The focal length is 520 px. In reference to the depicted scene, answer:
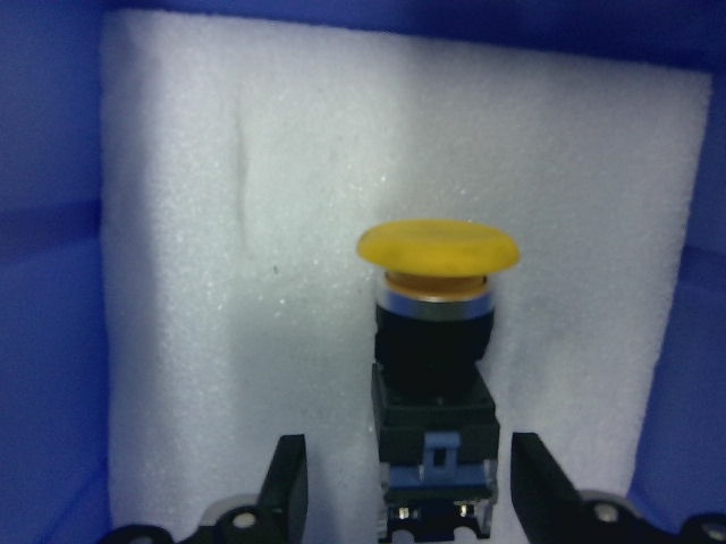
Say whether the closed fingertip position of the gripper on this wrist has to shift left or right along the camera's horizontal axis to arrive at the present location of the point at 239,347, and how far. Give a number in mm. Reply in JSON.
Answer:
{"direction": "left", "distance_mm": 56}

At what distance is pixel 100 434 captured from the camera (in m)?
0.174

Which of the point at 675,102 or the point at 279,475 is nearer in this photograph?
the point at 279,475

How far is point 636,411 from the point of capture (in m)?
0.195

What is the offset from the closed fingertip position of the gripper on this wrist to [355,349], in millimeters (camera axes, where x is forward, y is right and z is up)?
(22, -16, 31)

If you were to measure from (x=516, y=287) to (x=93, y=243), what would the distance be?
13.8cm

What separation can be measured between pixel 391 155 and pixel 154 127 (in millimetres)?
74

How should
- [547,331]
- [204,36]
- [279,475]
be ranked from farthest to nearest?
[547,331] > [204,36] > [279,475]

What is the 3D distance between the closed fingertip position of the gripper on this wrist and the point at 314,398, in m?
0.041

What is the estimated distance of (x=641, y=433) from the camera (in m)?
0.196

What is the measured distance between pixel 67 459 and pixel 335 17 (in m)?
0.154

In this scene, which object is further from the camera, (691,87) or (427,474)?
(691,87)

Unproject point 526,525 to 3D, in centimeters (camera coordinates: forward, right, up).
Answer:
(13.8, 4.2, -6.7)

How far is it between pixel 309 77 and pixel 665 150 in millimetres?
120

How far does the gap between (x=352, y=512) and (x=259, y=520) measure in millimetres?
95

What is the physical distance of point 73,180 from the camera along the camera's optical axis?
148 millimetres

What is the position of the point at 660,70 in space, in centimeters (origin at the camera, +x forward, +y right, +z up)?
(16.9, 9.5, 6.5)

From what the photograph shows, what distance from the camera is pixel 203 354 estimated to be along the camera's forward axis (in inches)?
7.03

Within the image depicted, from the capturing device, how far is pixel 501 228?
17.7 cm

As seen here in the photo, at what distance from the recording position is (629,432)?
0.196m

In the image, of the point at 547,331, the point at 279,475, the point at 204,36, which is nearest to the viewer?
the point at 279,475

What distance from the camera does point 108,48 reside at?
156mm

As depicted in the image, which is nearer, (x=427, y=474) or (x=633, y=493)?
(x=427, y=474)

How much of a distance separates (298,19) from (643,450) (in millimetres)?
192

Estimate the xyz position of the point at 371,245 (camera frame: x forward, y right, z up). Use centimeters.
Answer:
(15.3, 0.1, 0.7)

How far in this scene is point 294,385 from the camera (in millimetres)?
183

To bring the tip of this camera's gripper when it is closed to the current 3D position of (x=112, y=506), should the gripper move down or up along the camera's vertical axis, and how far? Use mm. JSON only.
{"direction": "down", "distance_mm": 25}
